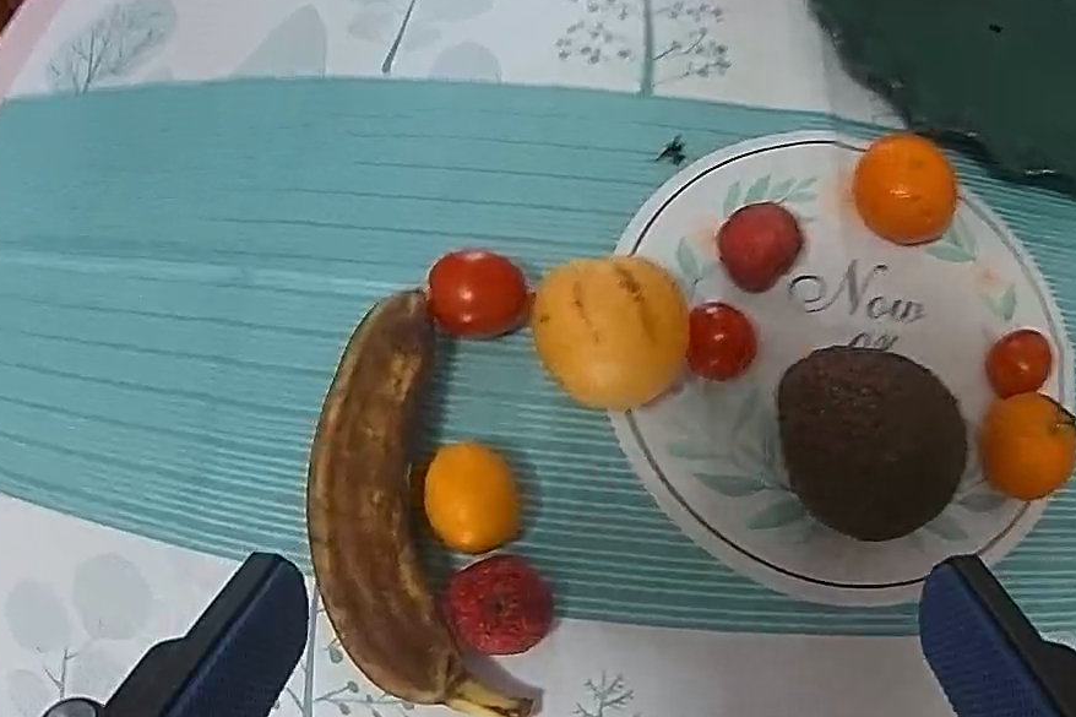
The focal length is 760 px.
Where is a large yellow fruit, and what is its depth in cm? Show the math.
Location: (612, 325)
Edges: (533, 333), (688, 333)
Size in the image = 688 - 533 = 155 px
True size: about 4.9 cm
Depth = focal length * true size / size in the image = 760 * 4.9 / 155 = 24.0 cm
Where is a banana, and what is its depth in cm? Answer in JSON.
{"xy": [374, 585], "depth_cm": 21.5}
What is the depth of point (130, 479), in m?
0.256
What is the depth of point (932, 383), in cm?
22.7
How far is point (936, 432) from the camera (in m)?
0.216
